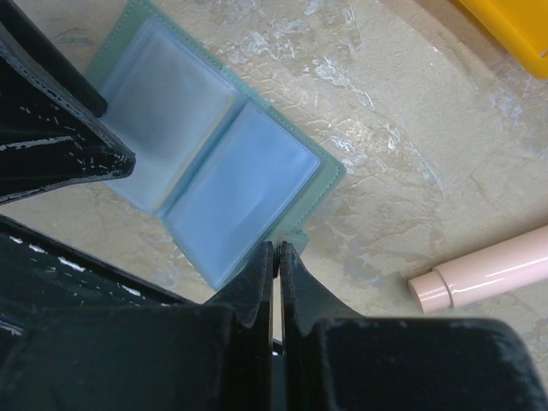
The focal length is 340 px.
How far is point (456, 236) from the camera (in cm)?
24.4
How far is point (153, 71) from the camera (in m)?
0.183
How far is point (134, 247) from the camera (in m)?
0.227
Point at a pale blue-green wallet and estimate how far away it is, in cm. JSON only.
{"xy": [227, 173], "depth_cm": 18.8}
